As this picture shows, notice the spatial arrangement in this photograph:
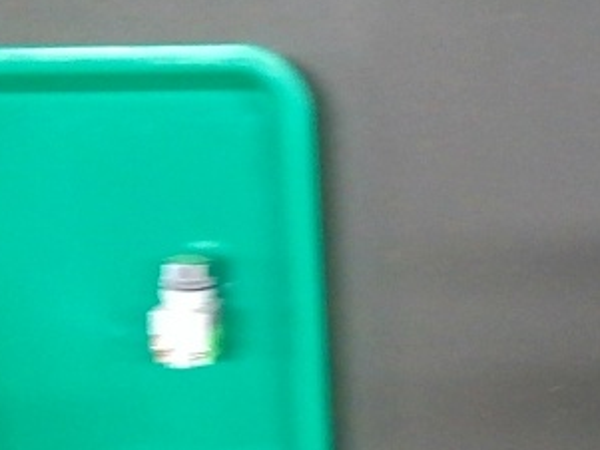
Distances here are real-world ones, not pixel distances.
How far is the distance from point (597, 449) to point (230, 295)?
0.25 meters

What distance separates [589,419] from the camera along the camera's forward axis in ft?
1.51

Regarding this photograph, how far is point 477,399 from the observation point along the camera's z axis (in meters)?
0.47

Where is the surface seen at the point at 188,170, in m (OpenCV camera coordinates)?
(-0.063, -0.030, 0.469)

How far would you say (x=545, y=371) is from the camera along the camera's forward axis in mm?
459

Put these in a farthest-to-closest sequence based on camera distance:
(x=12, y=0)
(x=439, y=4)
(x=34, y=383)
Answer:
(x=34, y=383), (x=12, y=0), (x=439, y=4)

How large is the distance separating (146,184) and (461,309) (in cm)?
20.0

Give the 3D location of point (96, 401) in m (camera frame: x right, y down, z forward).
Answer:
(-0.128, 0.113, 0.507)

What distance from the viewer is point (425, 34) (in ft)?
1.43

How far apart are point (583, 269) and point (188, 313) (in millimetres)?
233

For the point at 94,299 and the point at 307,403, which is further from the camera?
the point at 94,299

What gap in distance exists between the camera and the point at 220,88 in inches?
17.85

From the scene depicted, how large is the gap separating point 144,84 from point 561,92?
0.762 feet

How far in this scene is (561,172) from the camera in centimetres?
43.7

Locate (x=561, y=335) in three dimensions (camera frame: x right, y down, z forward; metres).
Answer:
(0.160, 0.067, 0.453)

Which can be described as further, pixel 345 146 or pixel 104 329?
pixel 104 329

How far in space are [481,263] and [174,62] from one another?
8.04 inches

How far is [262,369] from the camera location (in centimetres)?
48.5

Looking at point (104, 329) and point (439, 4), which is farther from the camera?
point (104, 329)

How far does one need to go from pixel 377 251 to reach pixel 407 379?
84 mm

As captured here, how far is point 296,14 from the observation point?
1.461 feet

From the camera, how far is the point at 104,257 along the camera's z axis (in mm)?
488

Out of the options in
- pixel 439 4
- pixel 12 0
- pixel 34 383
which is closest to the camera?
pixel 439 4
